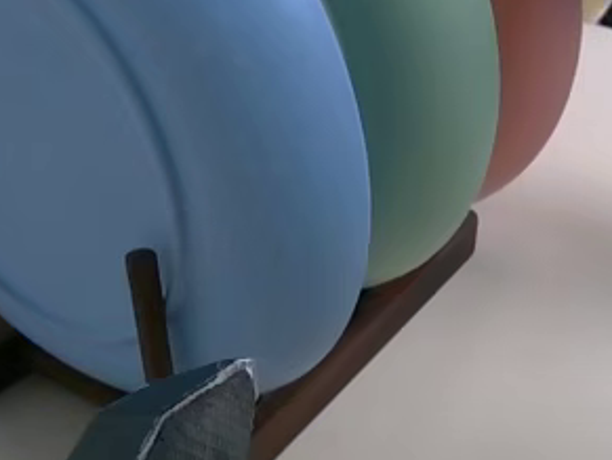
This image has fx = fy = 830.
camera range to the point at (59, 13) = 8.0 inches
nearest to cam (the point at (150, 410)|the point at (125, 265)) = The point at (150, 410)
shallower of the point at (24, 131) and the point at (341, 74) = The point at (341, 74)
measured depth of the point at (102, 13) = 7.7 inches
